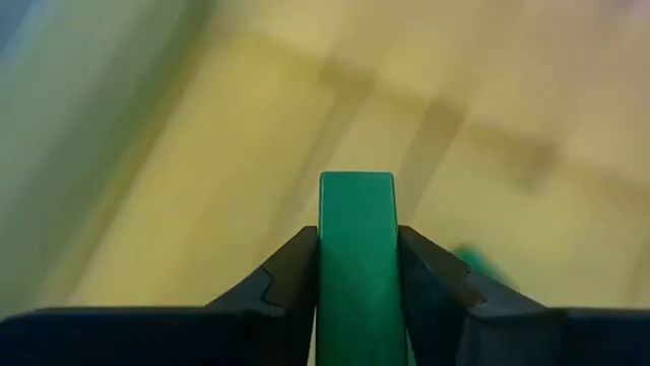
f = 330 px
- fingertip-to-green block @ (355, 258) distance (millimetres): 20
